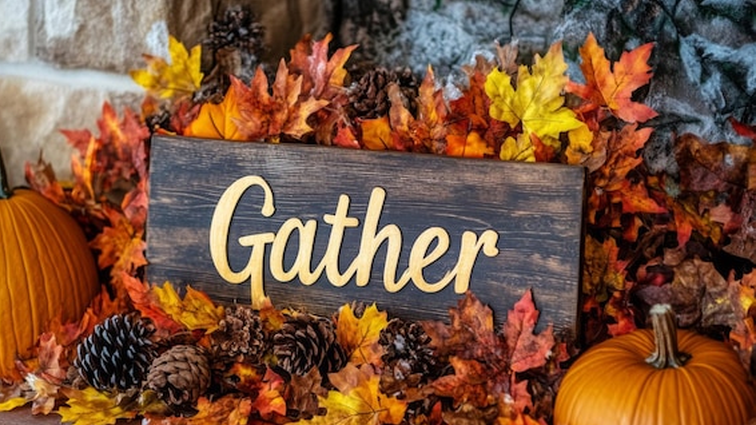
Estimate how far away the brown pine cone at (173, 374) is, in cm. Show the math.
Opposite edges: (200, 347), (161, 401)
True size: about 6.6 cm
Size in pixels = sqrt((200 - 161)^2 + (401 - 347)^2) = 67 px
Focal length: about 1990 px
Depth = focal length * true size / size in pixels = 1990 * 6.6 / 67 = 196.0 cm
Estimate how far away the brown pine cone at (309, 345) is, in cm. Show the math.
Opposite edges: (272, 350), (343, 350)
True size: about 7.0 cm
Size in pixels = 343 - 272 = 71 px
Depth = focal length * true size / size in pixels = 1990 * 7.0 / 71 = 196.2 cm
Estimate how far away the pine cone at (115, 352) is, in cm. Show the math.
Opposite edges: (76, 354), (156, 354)
True size: about 8.1 cm
Size in pixels = 156 - 76 = 80 px
Depth = focal length * true size / size in pixels = 1990 * 8.1 / 80 = 201.5 cm
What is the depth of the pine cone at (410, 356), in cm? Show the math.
Opposite edges: (399, 319), (399, 393)
True size: about 7.3 cm
Size in pixels = 393 - 319 = 74 px
Depth = focal length * true size / size in pixels = 1990 * 7.3 / 74 = 196.3 cm
